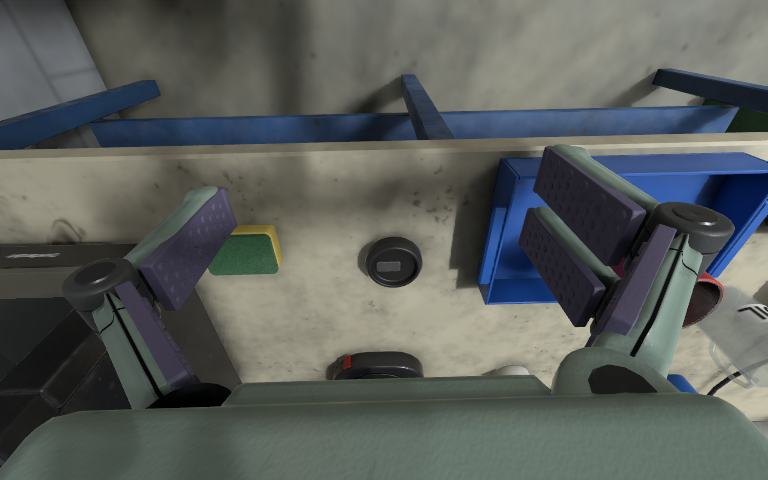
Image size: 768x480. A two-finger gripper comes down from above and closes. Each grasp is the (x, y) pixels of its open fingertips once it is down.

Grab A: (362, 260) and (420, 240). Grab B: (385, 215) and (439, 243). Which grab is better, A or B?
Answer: A

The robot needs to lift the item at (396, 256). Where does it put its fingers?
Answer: [[362, 258], [424, 253]]

